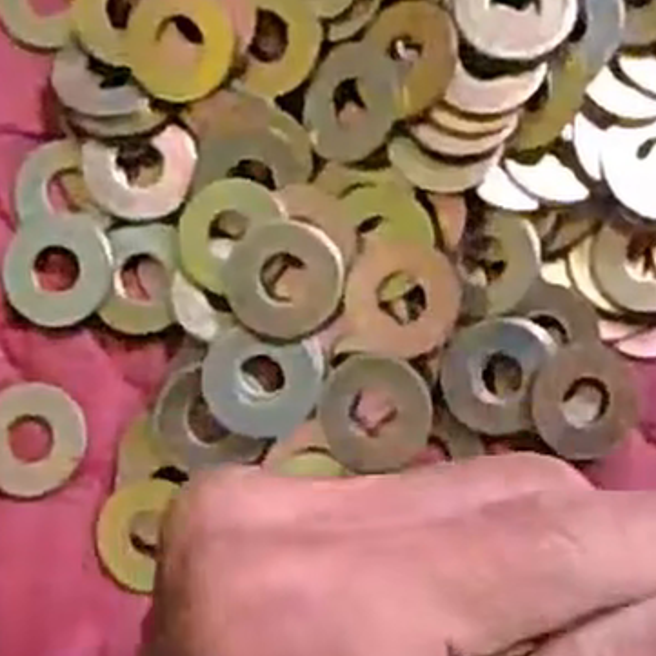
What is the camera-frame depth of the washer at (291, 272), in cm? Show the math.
Edges: (222, 278), (345, 278)
Physical span across the line of sight ≈ 2.6 cm
Span in the image = 345 - 222 = 123 px
Focal length ≈ 1350 px
Distance = focal length × physical span / span in the image = 1350 × 2.6 / 123 = 28.5 cm
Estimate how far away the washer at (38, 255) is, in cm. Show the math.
Edges: (56, 213), (56, 329)
Physical span across the line of sight ≈ 2.5 cm
Span in the image = 329 - 213 = 116 px
Distance = focal length × physical span / span in the image = 1350 × 2.5 / 116 = 29.1 cm
